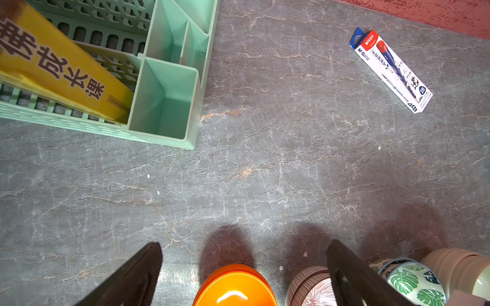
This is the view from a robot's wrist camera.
(1) how far is the orange bowl @ column 235, row 285 away from the gripper tips
(Unit: cm) Answer in a sentence.
Solution: The distance separating the orange bowl @ column 235, row 285 from the fingertips is 18.6 cm.
(2) how far the leaf bowl @ column 412, row 278 from gripper fingers
(Unit: cm) Answer in a sentence.
Solution: Right now, the leaf bowl @ column 412, row 278 is 35.5 cm from the gripper tips.
